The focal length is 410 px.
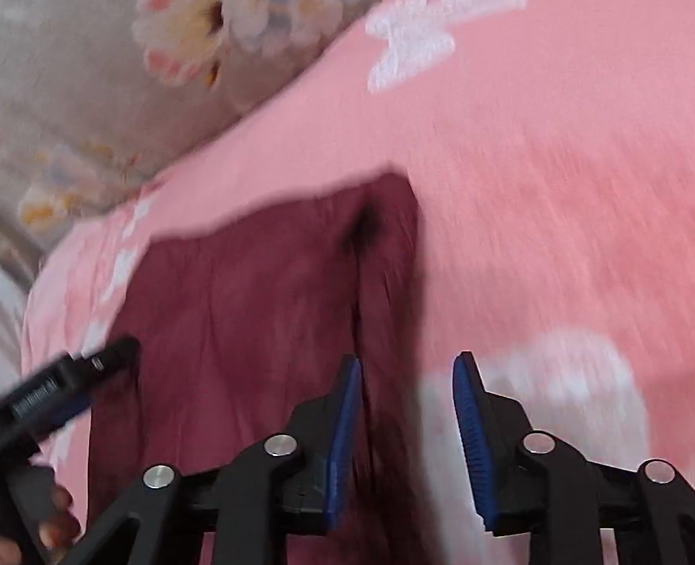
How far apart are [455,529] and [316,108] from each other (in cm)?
45.3

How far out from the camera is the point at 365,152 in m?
0.33

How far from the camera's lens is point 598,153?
0.599ft

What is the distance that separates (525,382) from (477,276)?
0.199 feet

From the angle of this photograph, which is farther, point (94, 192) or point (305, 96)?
point (94, 192)

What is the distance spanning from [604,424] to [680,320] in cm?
4.9

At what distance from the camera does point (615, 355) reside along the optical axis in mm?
125

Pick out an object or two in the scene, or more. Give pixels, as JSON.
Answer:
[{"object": "garment", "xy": [244, 324]}]

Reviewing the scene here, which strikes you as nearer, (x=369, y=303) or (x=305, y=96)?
(x=369, y=303)

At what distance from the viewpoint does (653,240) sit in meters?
0.14

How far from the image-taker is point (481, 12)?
14.92 inches

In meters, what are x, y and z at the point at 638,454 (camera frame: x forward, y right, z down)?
(0.101, 0.094, 0.059)

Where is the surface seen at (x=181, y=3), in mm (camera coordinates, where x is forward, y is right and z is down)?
(464, -264, -404)

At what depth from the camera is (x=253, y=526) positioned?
59mm

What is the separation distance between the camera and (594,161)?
0.598 feet

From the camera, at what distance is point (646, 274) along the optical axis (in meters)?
0.13

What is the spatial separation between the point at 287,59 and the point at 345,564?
0.68 m

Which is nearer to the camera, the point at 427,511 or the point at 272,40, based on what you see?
the point at 427,511
